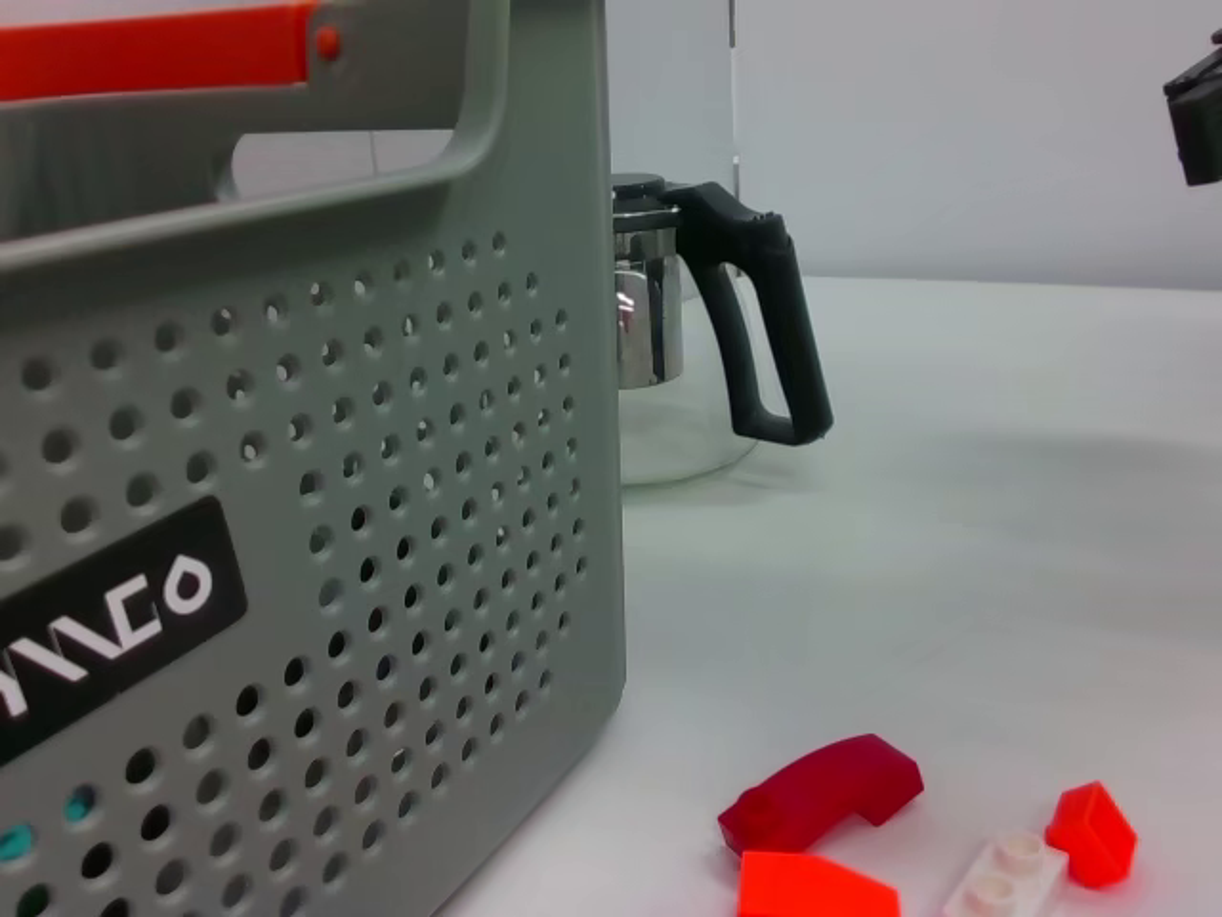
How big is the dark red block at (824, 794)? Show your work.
True span ~ 5.0 cm
Edges: (721, 829), (915, 764)
Apparent span = sqrt((915 - 721)**2 + (829 - 764)**2) = 205 px
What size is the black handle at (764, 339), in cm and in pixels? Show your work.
True span ~ 10.7 cm
Edges: (715, 184), (797, 443)
Apparent span = sqrt((797 - 715)**2 + (443 - 184)**2) = 272 px
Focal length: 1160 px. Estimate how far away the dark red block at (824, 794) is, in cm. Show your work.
Distance from the camera = focal length * true span / apparent span = 1160 * 5.0 / 205 = 28.3 cm
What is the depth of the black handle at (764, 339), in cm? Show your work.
Distance from the camera = focal length * true span / apparent span = 1160 * 10.7 / 272 = 45.6 cm
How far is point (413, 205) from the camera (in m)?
0.21
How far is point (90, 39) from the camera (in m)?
0.39
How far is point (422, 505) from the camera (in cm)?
22.5
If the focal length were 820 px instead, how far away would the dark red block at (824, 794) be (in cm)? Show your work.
Distance from the camera = focal length * true span / apparent span = 820 * 5.0 / 205 = 20.0 cm
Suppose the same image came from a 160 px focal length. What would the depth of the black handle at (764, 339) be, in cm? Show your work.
Distance from the camera = focal length * true span / apparent span = 160 * 10.7 / 272 = 6.3 cm
